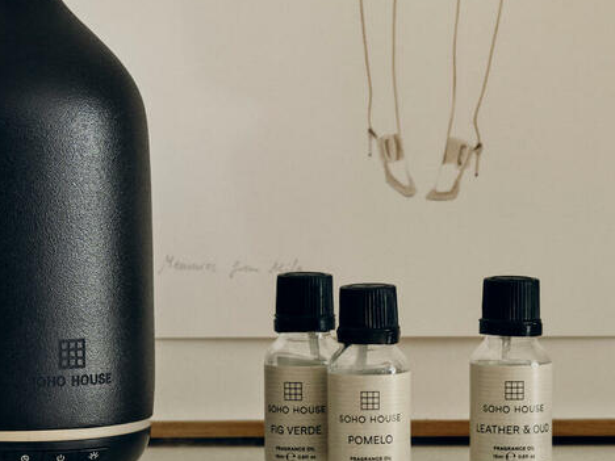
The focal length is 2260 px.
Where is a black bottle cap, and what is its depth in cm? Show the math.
Pixel: (511, 306)
Edges: (500, 276), (522, 336)
Size in the image = sqrt((522 - 500)^2 + (336 - 276)^2) = 64 px
Physical size: about 2.3 cm
Depth = focal length * physical size / size in the image = 2260 * 2.3 / 64 = 81.2 cm
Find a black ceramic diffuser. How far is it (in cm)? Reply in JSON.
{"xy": [12, 250], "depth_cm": 76.4}
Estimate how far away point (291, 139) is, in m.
0.897
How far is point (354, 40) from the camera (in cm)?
89.9
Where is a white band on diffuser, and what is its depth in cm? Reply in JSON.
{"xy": [15, 434], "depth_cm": 76.3}
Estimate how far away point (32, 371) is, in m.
0.764
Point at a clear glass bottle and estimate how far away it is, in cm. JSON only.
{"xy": [369, 390], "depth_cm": 77.9}
